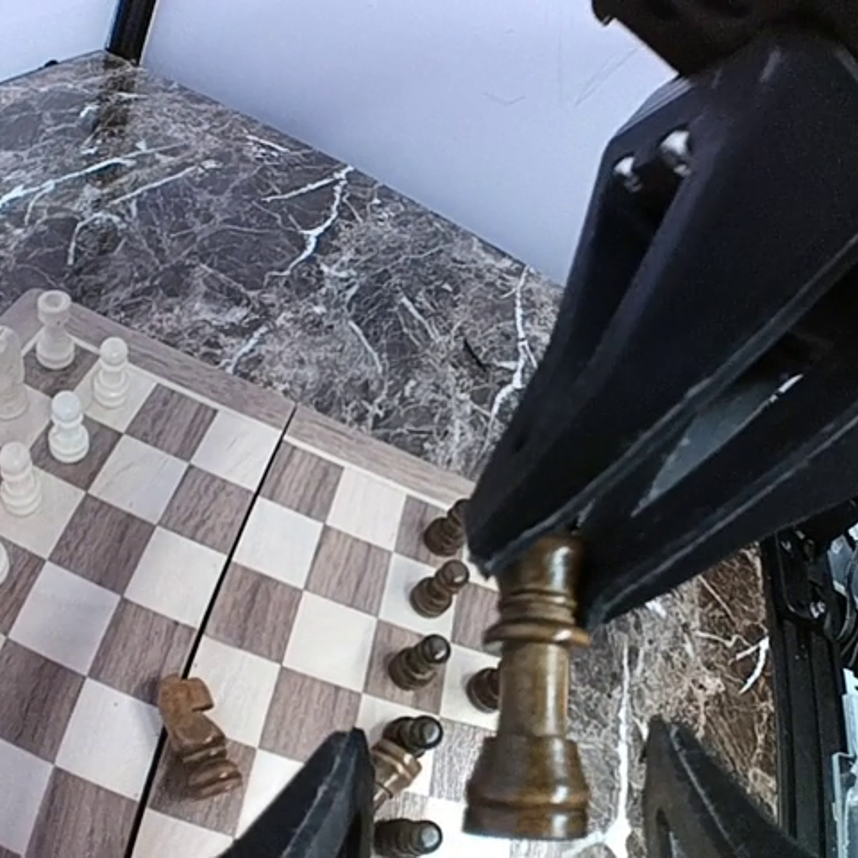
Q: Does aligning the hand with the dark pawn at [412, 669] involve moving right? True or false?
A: False
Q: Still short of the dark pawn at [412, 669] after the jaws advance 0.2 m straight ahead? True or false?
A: False
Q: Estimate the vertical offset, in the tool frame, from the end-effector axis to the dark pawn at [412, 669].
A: 0.069 m down
